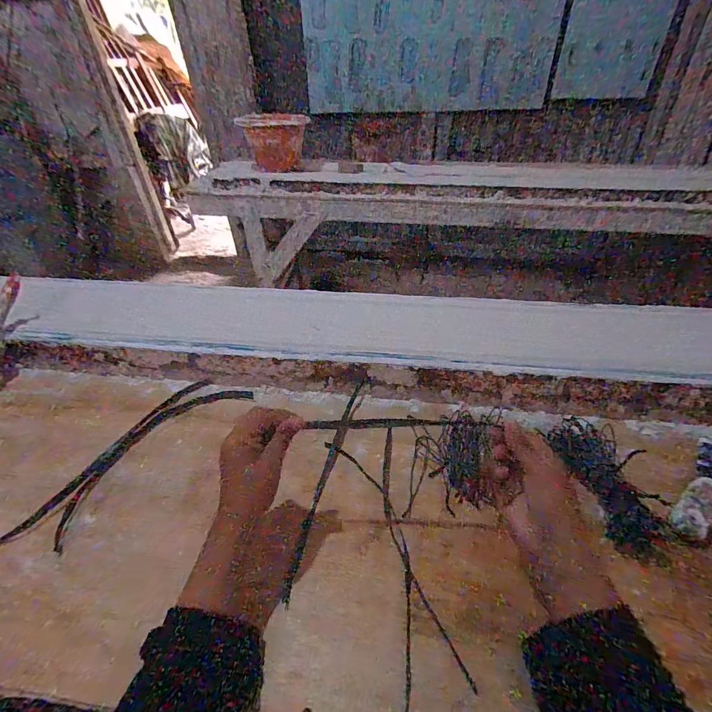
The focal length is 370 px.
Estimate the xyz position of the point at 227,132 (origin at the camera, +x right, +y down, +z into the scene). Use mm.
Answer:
(-694, -1202, 2005)

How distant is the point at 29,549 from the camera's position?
0.387 meters

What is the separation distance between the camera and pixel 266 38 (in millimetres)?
1738

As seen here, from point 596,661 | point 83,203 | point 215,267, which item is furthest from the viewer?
point 215,267

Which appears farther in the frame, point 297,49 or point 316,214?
point 297,49

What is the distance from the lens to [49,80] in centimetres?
189.3

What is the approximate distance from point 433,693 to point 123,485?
1.297 ft

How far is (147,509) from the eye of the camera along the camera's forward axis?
0.435m

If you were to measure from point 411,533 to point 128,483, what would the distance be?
0.344m

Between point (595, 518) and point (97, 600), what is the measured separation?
0.519m

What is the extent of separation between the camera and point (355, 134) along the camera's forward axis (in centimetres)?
144.1

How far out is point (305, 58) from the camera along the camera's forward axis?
5.900 ft

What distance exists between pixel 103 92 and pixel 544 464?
2733mm

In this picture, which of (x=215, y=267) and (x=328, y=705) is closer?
(x=328, y=705)

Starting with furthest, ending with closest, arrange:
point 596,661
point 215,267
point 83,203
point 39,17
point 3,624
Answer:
point 215,267, point 83,203, point 39,17, point 3,624, point 596,661

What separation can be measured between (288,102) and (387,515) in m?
2.146

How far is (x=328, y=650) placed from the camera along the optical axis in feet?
1.083

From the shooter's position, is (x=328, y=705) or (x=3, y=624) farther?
(x=3, y=624)

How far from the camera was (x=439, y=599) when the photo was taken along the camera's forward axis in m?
0.357

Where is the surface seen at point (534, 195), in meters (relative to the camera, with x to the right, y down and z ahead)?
(0.628, -0.565, 1.308)

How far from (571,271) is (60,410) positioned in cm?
135.1

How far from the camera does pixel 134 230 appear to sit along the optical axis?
2.439 m

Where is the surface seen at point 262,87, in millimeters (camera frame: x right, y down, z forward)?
(-467, -1336, 1851)
